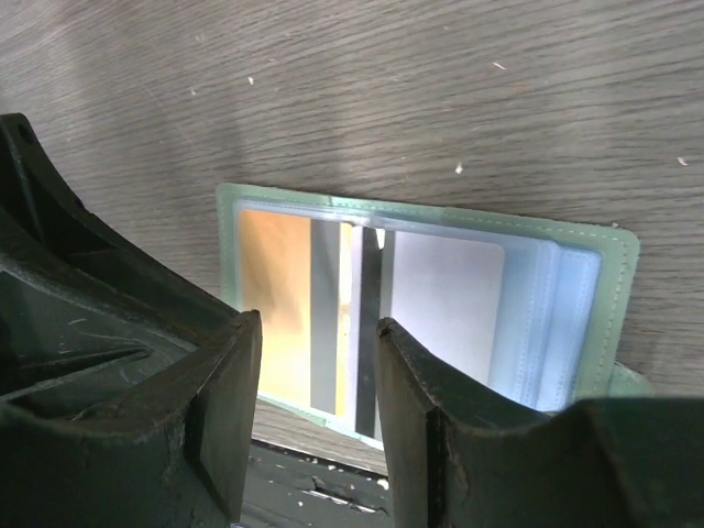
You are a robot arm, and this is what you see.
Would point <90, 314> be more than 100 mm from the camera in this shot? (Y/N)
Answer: Y
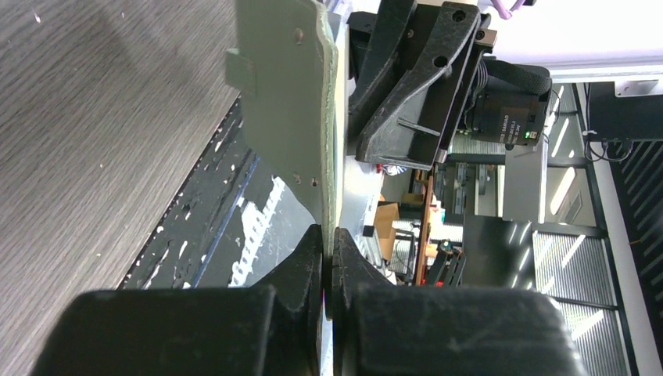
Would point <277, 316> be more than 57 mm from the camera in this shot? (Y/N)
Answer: N
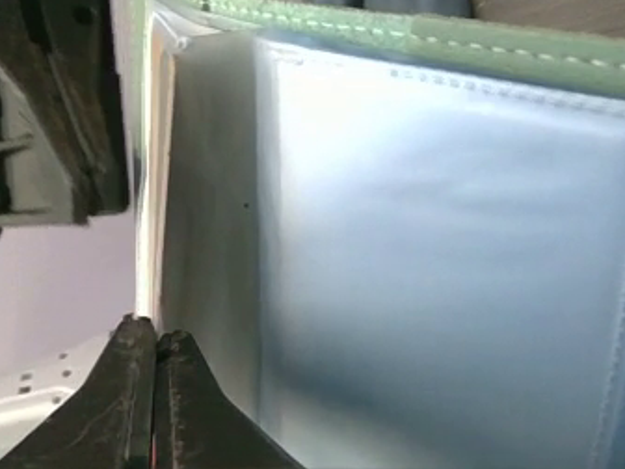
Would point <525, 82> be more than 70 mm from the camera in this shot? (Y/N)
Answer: Y
